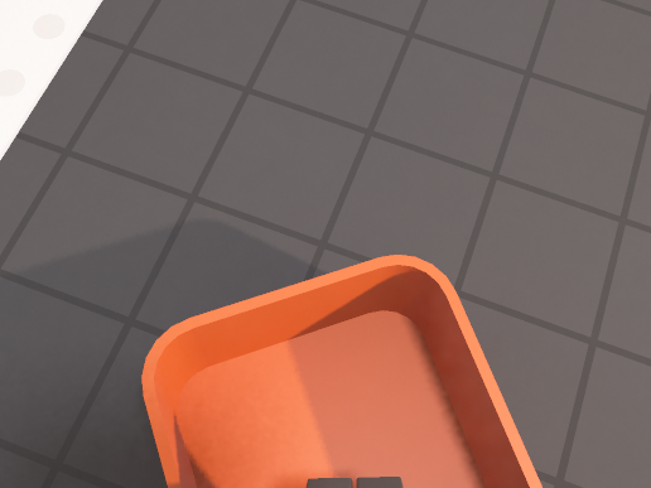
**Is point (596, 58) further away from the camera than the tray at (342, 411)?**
yes

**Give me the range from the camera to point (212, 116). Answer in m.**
about 0.246 meters

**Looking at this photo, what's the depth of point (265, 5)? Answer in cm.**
about 26.4 centimeters

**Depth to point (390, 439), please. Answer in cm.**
about 20.3 centimeters

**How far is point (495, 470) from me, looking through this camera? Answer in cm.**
about 18.7 centimeters

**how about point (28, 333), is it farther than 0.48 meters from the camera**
no

